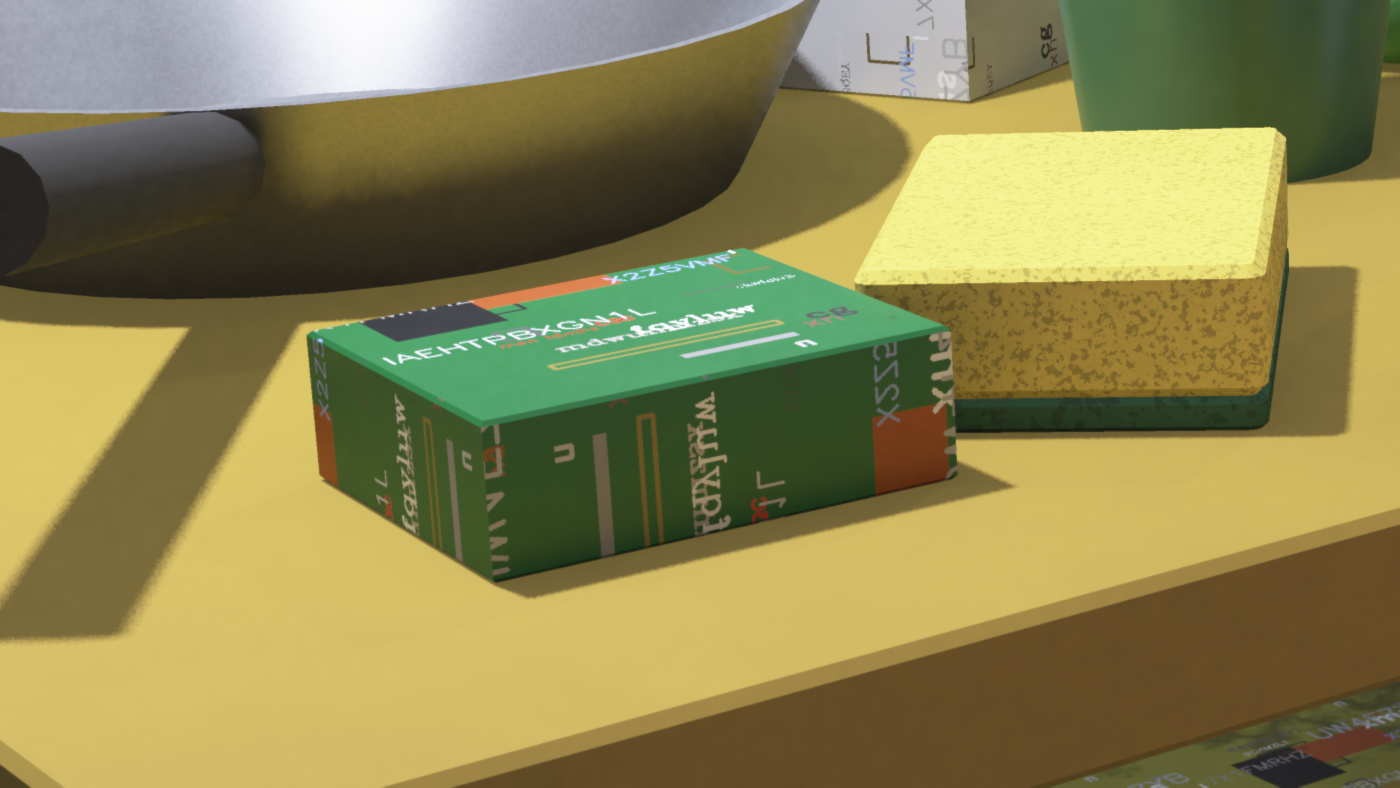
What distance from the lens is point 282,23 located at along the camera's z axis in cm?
101.0

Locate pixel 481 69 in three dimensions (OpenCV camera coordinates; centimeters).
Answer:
(-5.5, -8.2, 100.2)

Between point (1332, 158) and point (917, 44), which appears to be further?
point (917, 44)

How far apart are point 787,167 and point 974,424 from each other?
22.1 centimetres

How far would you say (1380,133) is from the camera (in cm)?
90.6

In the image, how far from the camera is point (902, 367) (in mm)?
666

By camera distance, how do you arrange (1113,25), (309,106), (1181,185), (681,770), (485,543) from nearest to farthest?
(681,770) → (485,543) → (1181,185) → (309,106) → (1113,25)

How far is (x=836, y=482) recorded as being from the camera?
0.665 meters

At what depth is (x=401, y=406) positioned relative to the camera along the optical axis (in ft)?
2.162

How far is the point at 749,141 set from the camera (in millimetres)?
889

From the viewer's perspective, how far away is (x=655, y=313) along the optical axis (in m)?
0.688

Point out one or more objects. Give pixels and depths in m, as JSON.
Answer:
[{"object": "box", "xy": [631, 410], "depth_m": 0.643}]

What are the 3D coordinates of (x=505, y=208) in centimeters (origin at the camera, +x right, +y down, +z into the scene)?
(-4.0, -3.8, 82.5)

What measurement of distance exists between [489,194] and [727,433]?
7.11 inches

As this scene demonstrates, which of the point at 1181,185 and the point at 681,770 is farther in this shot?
the point at 1181,185

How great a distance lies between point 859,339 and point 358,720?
4.93 inches

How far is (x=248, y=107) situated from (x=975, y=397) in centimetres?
17.5

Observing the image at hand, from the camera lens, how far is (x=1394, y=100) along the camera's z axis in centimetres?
93.9
